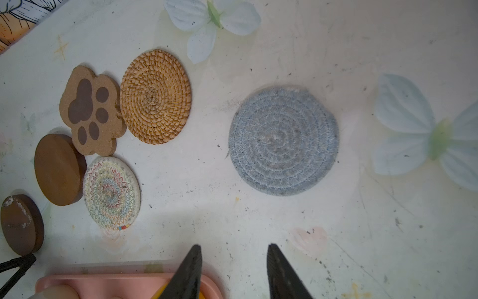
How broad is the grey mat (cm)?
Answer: 11 centimetres
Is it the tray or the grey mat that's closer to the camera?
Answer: the grey mat
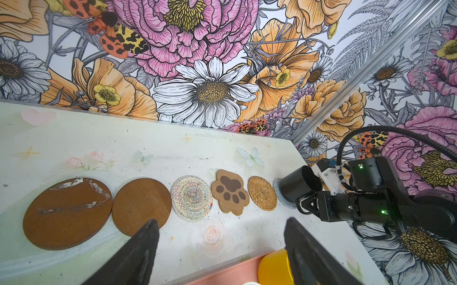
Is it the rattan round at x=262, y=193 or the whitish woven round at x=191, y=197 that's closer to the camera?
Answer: the whitish woven round
